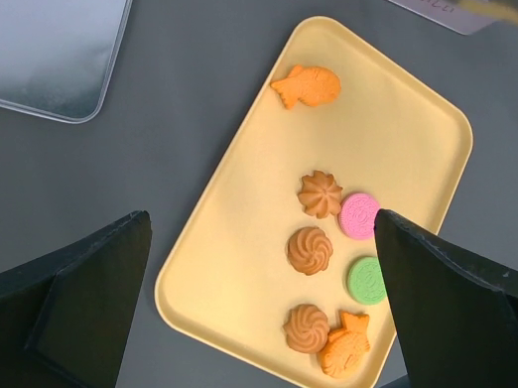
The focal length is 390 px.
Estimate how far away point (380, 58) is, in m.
0.376
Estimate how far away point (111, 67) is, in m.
0.309
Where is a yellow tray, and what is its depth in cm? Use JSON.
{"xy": [234, 190], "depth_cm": 33.5}
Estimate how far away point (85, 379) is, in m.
0.096
